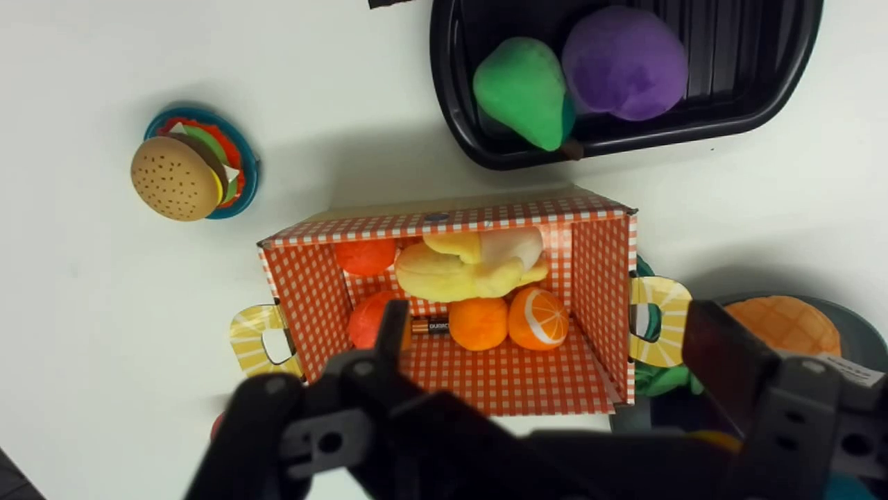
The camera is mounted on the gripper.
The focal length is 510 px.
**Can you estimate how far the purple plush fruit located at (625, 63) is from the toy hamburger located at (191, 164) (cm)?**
31.5 centimetres

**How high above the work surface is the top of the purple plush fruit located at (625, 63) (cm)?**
Its top is 7.3 centimetres up.

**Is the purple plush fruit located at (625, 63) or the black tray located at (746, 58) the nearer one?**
I'd say the purple plush fruit.

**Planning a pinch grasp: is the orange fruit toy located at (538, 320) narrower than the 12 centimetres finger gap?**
yes

